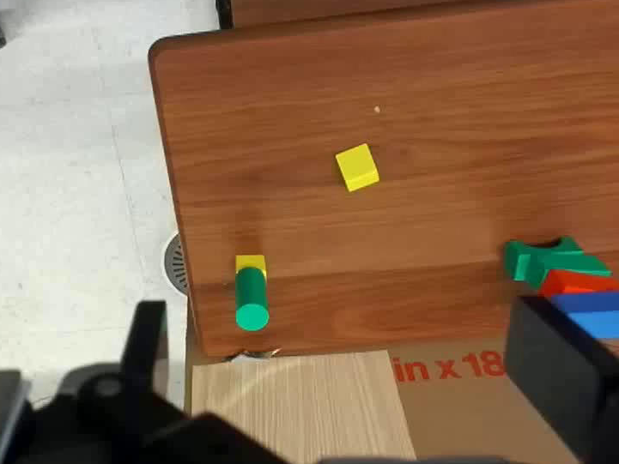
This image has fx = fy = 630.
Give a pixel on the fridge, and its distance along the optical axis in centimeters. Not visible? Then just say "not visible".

not visible

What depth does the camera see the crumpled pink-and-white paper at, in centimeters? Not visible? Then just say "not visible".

not visible

Point to the loose yellow block, then give the depth in centimeters. Not visible? Then just say "not visible".

x=358, y=166, 58.2cm

What's the camera's distance to the spot at x=605, y=92, in centimeters?

58.1cm.

Does this frame include the reddish-brown table?

Yep.

Let me know the depth of the spot at x=482, y=160. Use centimeters.

60.1cm.

